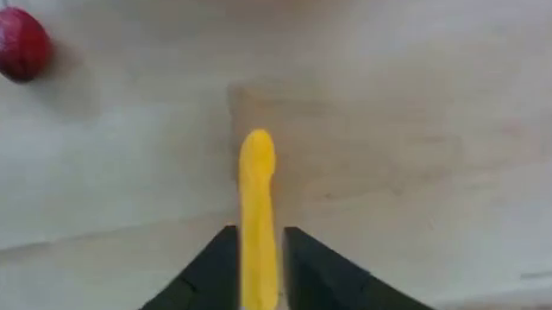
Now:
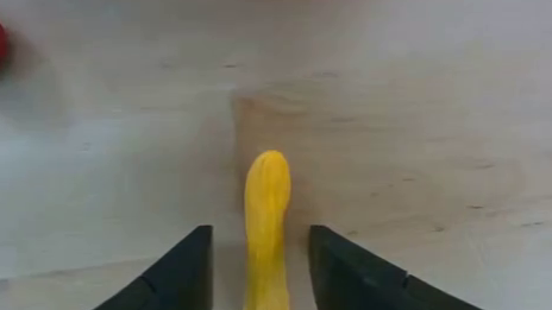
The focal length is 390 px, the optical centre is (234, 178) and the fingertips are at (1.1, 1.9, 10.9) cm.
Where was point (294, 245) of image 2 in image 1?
[279, 208]
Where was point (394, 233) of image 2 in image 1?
[360, 195]
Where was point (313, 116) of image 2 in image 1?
[294, 103]
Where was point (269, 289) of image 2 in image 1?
[259, 241]
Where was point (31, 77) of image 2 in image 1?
[70, 77]
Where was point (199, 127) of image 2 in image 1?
[202, 114]
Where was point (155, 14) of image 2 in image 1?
[169, 27]
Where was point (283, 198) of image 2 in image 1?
[269, 170]
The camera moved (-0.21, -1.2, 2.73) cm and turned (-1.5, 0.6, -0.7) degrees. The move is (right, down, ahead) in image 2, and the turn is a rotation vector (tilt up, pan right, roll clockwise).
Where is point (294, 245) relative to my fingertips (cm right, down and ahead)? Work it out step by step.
In image 1: (279, 208)
Lens distortion: small
With the camera's turn undone = (279, 208) rotated by (1.5, -0.6, 0.7) degrees = (274, 198)
Disparity in y = 198 - 245 = -47 px
Pixels from centre = 198 - 178 = 20 px
Depth = (focal length · move down - pixels from centre · move ahead) / disparity = (390 · (-1.2) - 20 · 2.73) / (-47) = (-468 - 54.6) / (-47) = -522.6 / (-47) = 11.1 cm
Right of the camera = (x - centre x) · depth / focal length = (294 - 234) · 11.1 / 390 = 1.7 cm
Down from the camera = (y - centre y) · depth / focal length = (245 - 178) · 11.1 / 390 = 1.9 cm
From the fingertips = (right, down, depth) - fingertips = (1.7, 1.9, 11.1) - (1.1, 1.9, 10.9) = (0.6, 0.0, 0.2) cm
Between the fingers? yes
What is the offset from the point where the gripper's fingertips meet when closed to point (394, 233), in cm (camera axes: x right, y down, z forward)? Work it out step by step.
In image 1: (360, 195)
Lens distortion: small
With the camera's turn undone = (360, 195) rotated by (1.5, -0.6, 0.7) degrees = (355, 186)
Disparity in y = 186 - 233 = -47 px
Pixels from centre = 186 - 178 = 8 px
Depth = (focal length · move down - pixels from centre · move ahead) / disparity = (390 · (-1.2) - 8 · 2.73) / (-47) = (-468 - 21.84) / (-47) = -489.84 / (-47) = 10.4 cm
Right of the camera = (x - centre x) · depth / focal length = (394 - 234) · 10.4 / 390 = 4.3 cm
Down from the camera = (y - centre y) · depth / focal length = (233 - 178) · 10.4 / 390 = 1.5 cm
From the fingertips = (right, down, depth) - fingertips = (4.3, 1.5, 10.4) - (1.1, 1.9, 10.9) = (3.2, -0.4, -0.5) cm
Between the fingers? maybe
